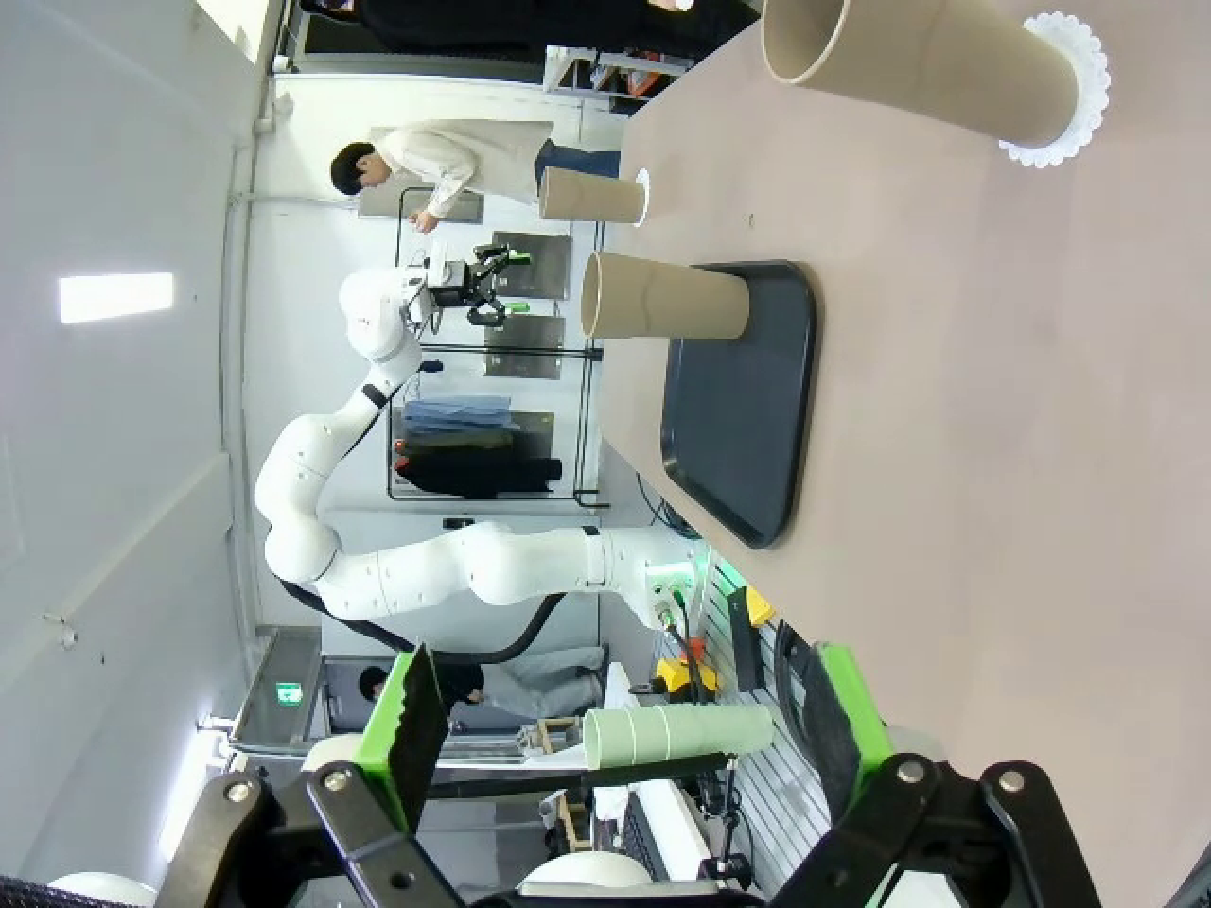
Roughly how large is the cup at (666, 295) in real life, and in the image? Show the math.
Real size ≈ 16.8 cm
Opposite edges: (581, 295), (748, 295)
Apparent size = 748 - 581 = 167 px
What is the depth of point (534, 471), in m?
4.469
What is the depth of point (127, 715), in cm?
244.3
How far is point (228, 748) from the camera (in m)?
3.154
